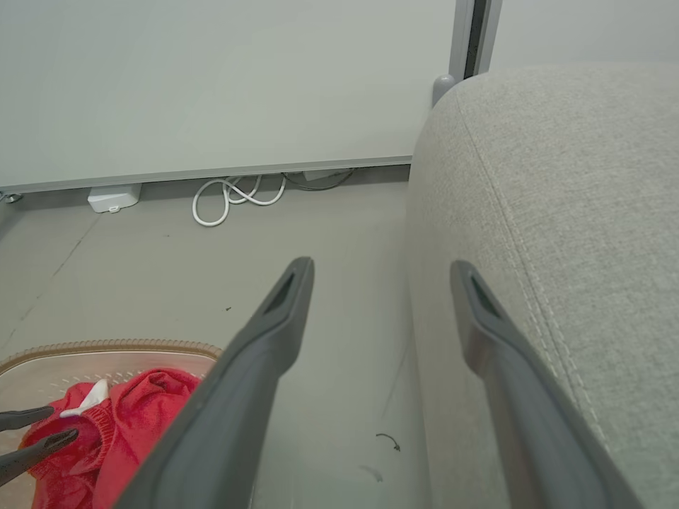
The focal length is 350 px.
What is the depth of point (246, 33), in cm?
53.3
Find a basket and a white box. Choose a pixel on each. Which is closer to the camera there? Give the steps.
Basket: pixel (111, 346), depth ≈ 34.5 cm
White box: pixel (111, 199), depth ≈ 72.7 cm
Depths: 34.5 < 72.7
Answer: basket
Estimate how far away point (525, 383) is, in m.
0.064
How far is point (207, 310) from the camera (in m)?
0.560
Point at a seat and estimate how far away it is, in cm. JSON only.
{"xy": [642, 212], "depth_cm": 17.5}
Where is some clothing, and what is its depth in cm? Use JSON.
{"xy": [139, 410], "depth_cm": 31.6}
